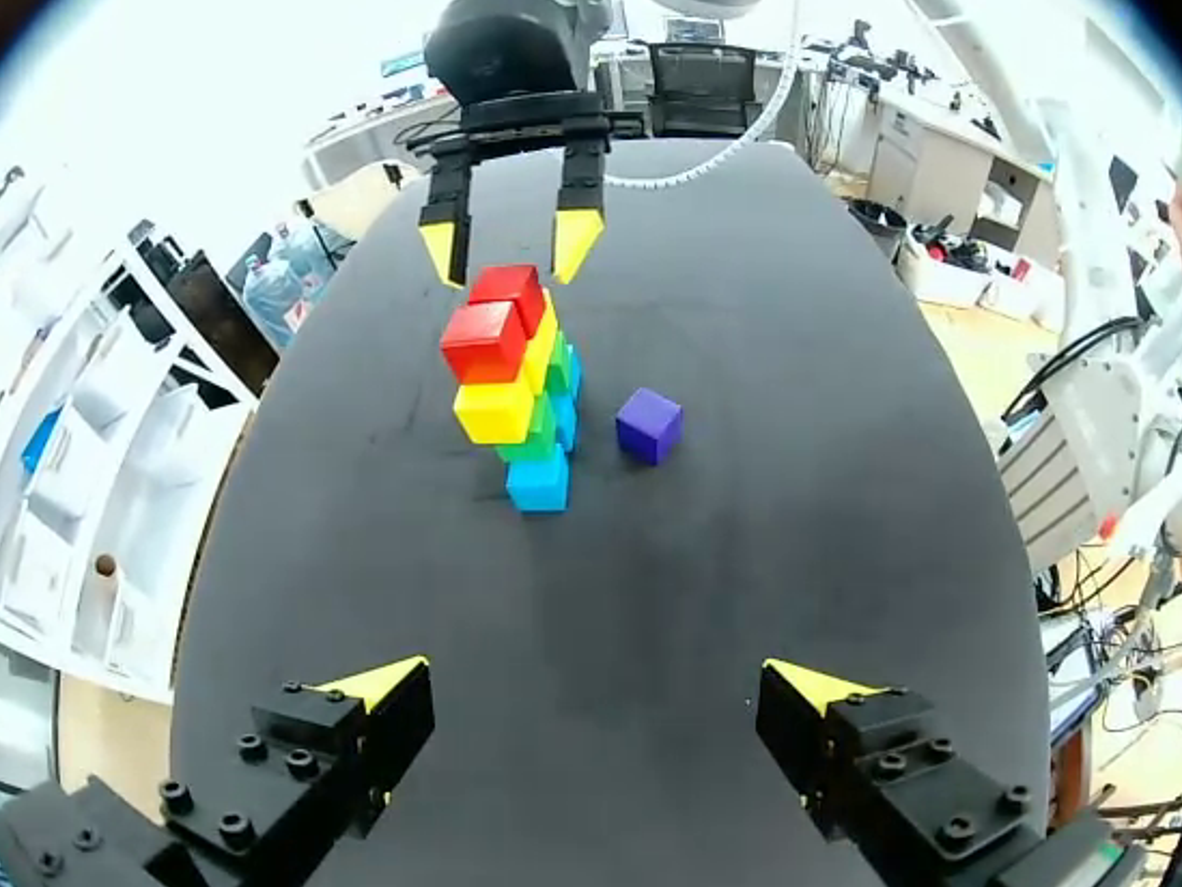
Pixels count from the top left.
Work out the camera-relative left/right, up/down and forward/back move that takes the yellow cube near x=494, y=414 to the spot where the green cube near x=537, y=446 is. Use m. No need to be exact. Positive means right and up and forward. (0.02, -0.01, 0.03)
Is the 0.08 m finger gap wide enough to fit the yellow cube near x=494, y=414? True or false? True
